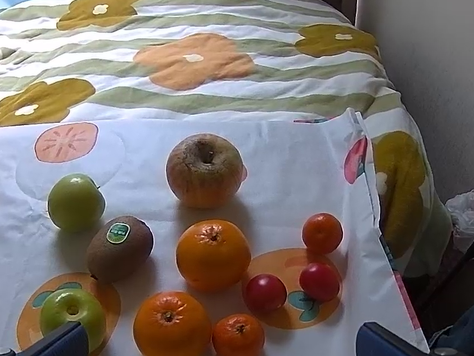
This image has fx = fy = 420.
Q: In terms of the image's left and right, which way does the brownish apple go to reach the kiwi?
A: left
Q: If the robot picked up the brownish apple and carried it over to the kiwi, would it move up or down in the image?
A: down
